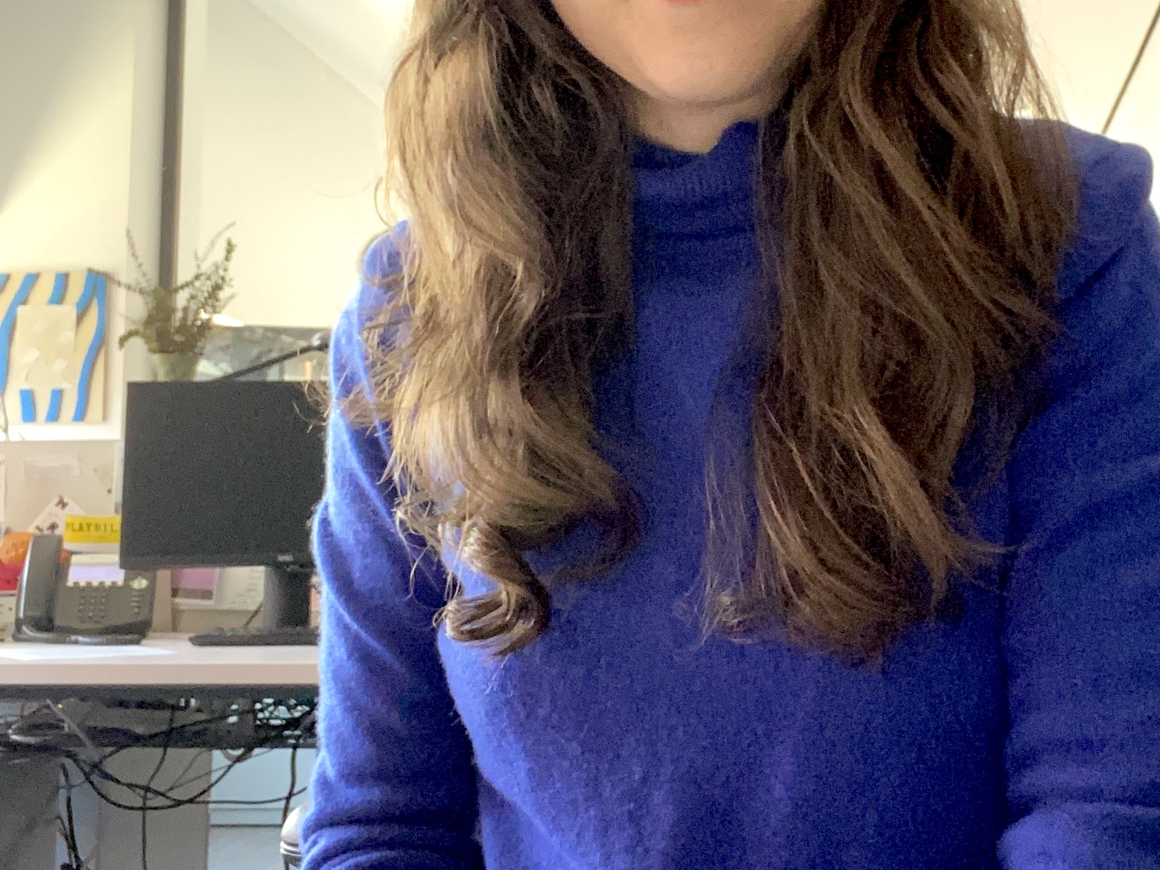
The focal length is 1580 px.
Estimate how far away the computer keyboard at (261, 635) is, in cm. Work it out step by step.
Opposite edges: (189, 637), (318, 635)
Physical size parallel to the image plane ≈ 21.7 cm
Apparent size = sqrt((318 - 189)^2 + (637 - 635)^2) = 129 px
Distance = focal length * physical size / apparent size = 1580 * 21.7 / 129 = 265.8 cm
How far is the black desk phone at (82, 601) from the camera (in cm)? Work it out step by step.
Opposite edges: (17, 591), (153, 590)
Physical size parallel to the image plane ≈ 24.3 cm
Apparent size = sqrt((153 - 17)^2 + (591 - 590)^2) = 136 px
Distance = focal length * physical size / apparent size = 1580 * 24.3 / 136 = 282.3 cm
